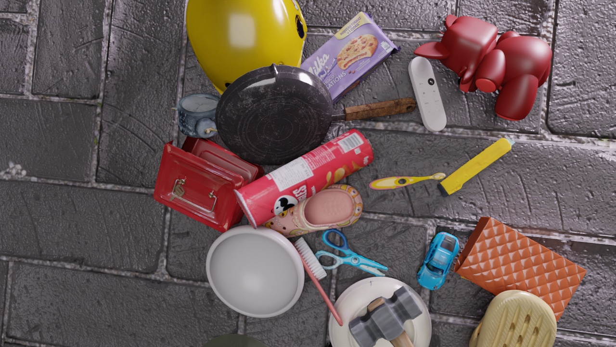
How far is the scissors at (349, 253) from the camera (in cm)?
80.2
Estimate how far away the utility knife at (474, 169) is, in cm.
77.1
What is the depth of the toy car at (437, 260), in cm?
77.0
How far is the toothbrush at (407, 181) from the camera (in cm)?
78.8
